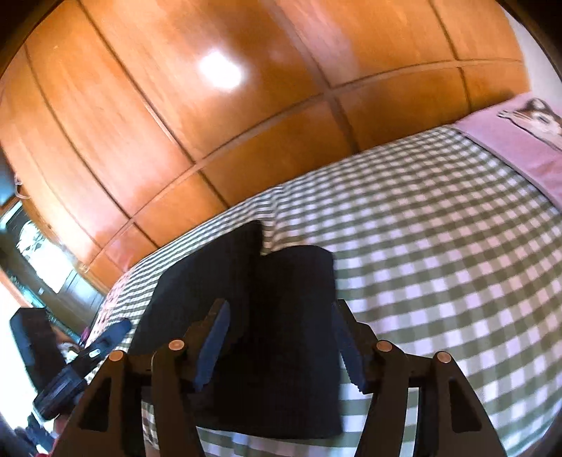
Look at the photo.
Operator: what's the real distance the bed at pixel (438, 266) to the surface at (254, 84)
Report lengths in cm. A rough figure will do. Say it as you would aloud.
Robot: fifty centimetres
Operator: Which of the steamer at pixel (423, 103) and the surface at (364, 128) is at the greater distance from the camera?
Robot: not found
